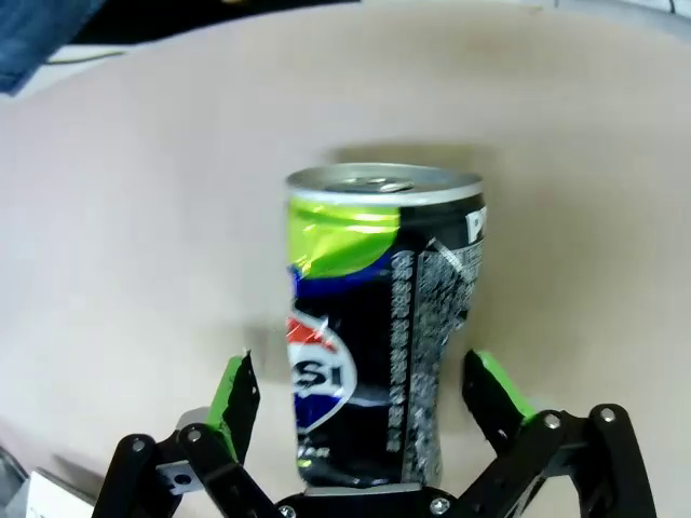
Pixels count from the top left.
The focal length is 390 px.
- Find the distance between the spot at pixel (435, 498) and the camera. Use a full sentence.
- The image puts the spot at pixel (435, 498) at a depth of 7.7 cm.
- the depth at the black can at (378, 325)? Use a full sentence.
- Seen from the camera, the black can at (378, 325) lies at a depth of 10.6 cm.
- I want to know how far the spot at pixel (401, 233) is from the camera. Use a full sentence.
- The range from the camera to the spot at pixel (401, 233) is 9.8 cm.
